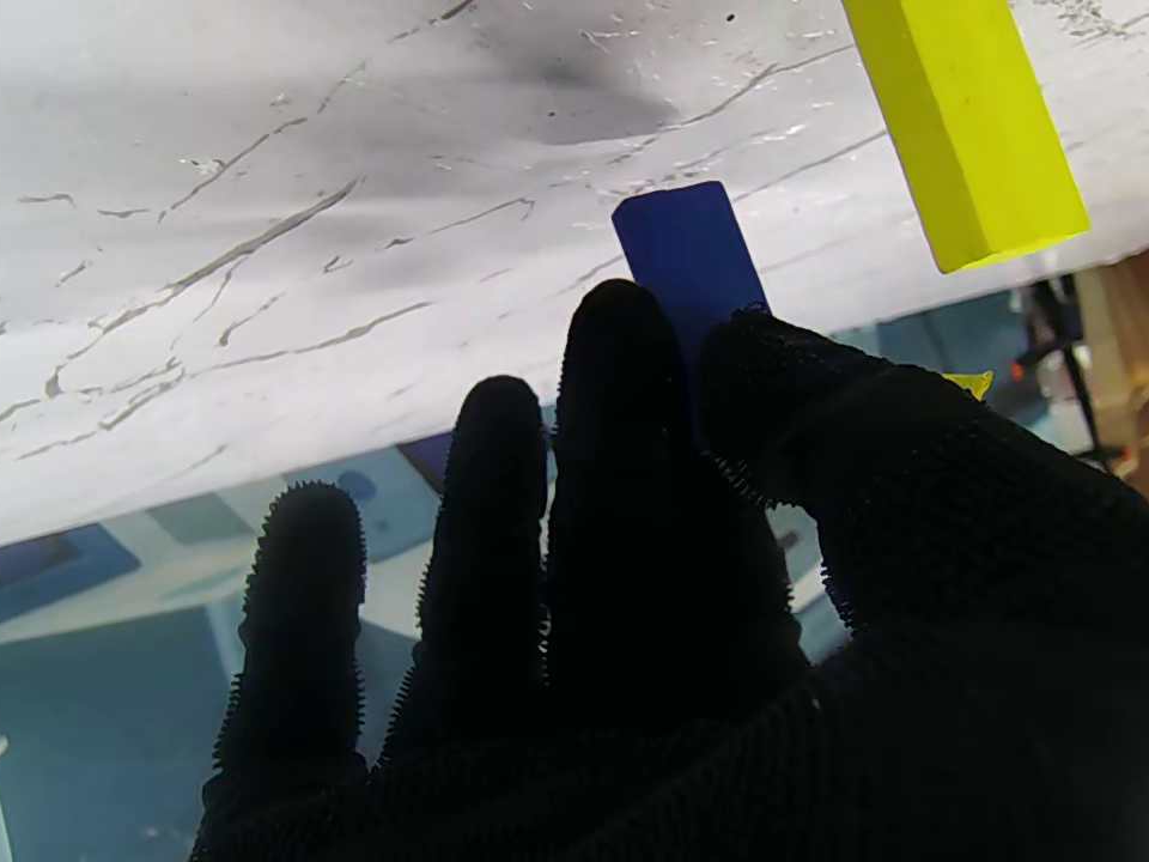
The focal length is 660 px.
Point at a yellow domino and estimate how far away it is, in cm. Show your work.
Pixel: (942, 49)
Edges: (895, 142), (1038, 89)
Apparent span = √((1038 - 895)² + (142 - 89)²) = 153 px
Physical span ≈ 1.6 cm
Depth = focal length · physical span / apparent span = 660 · 1.6 / 153 = 6.9 cm
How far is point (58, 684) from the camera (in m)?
0.403
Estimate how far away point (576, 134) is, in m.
0.104
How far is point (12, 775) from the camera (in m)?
0.376
